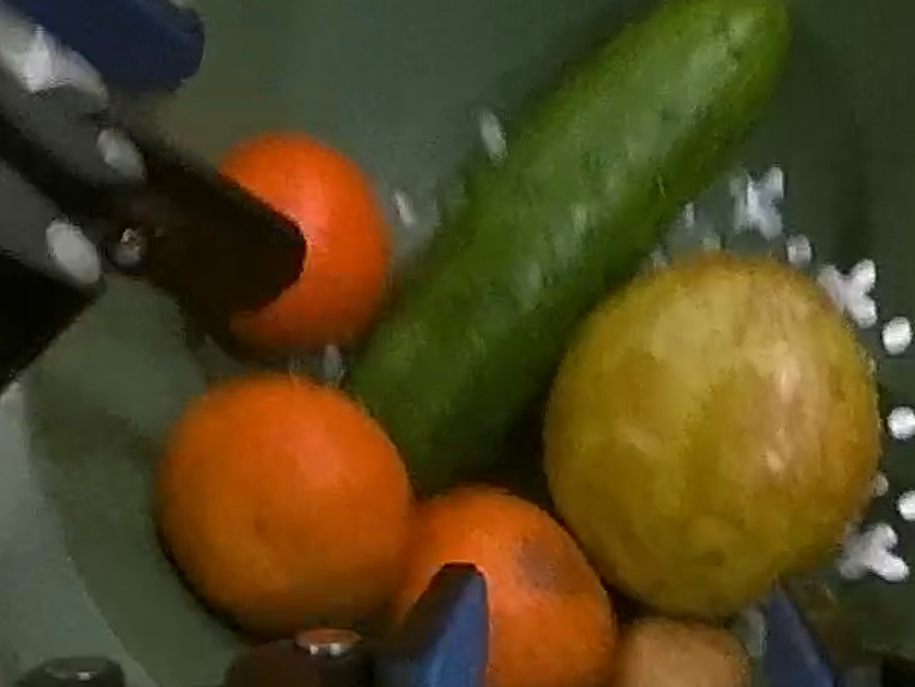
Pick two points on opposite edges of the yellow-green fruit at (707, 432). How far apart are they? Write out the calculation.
Physical span ≈ 6.1 cm
Endpoints: (564, 521), (857, 340)
Span in pixels = √((857 - 564)² + (521 - 340)²) = 344 px
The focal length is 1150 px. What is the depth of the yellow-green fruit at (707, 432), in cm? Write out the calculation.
Distance = focal length × physical span / span in pixels = 1150 × 6.1 / 344 = 20.4 cm
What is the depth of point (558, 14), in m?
0.250
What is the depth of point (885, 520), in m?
0.238
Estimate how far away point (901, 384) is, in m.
0.251
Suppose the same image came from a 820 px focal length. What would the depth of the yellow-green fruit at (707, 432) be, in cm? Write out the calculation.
Distance = focal length × physical span / span in pixels = 820 × 6.1 / 344 = 14.5 cm
